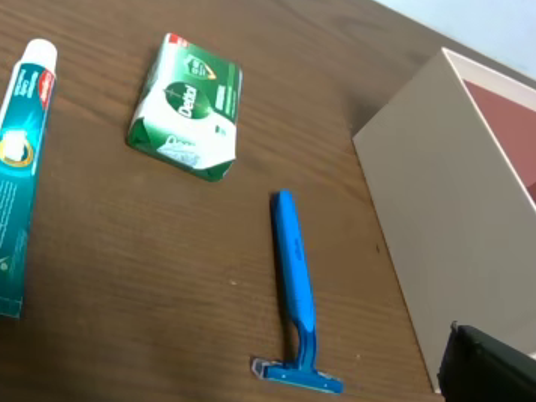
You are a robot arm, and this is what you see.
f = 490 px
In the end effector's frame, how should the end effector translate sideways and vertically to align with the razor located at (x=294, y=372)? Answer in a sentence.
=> The sideways and vertical offset from the gripper's axis to the razor located at (x=294, y=372) is 4 centimeters to the right and 10 centimeters down.
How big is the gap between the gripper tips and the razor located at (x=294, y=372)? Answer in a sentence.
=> The razor located at (x=294, y=372) sits 14 centimeters from the gripper's fingertips.
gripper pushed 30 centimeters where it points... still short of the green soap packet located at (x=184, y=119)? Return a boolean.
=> False
